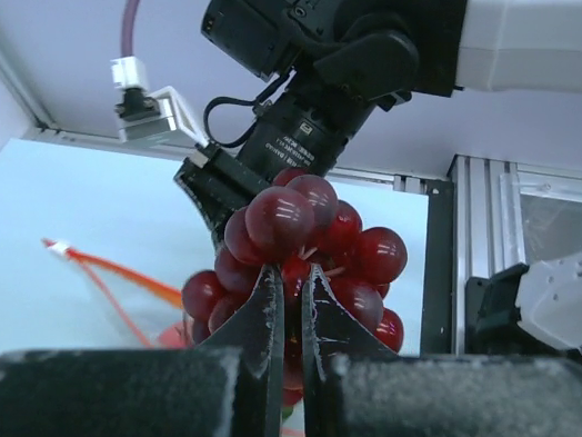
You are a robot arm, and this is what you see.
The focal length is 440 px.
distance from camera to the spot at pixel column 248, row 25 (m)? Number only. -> 0.256
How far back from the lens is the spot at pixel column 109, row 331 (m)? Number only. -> 0.540
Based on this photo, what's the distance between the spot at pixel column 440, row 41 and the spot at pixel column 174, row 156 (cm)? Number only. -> 58.7
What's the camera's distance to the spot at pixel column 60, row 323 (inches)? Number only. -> 21.6
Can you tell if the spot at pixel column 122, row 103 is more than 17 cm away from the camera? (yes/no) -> Yes.
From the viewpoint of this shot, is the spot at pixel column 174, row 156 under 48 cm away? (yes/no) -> No.
